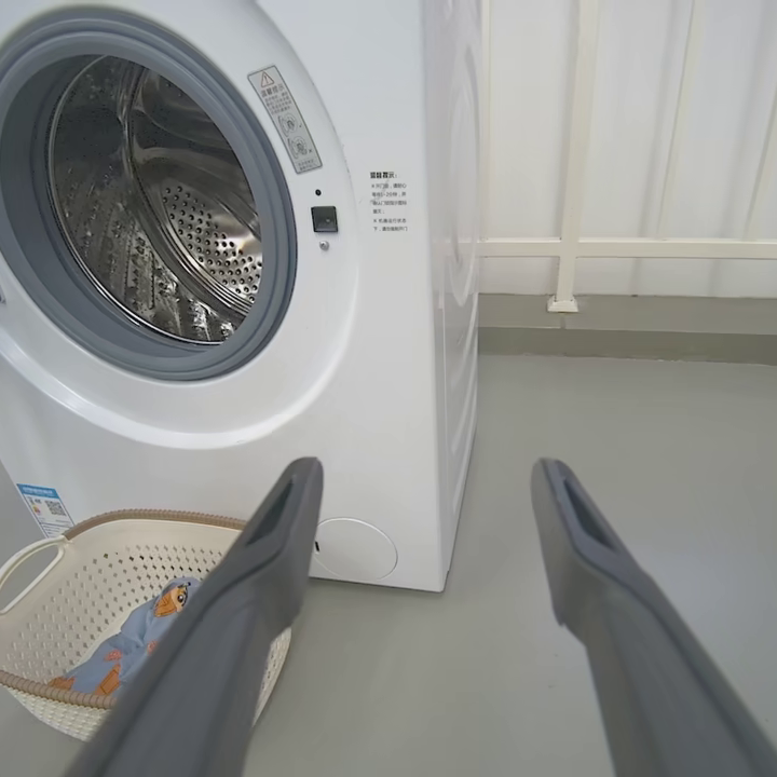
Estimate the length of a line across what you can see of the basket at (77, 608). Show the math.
True size ≈ 21.5 cm
Edges: (14, 695), (149, 510)
Size in pixels = √((149 - 14)² + (695 - 510)²) = 229 px
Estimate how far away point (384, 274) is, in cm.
43.1
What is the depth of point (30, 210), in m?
0.52
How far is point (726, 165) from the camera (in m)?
1.06
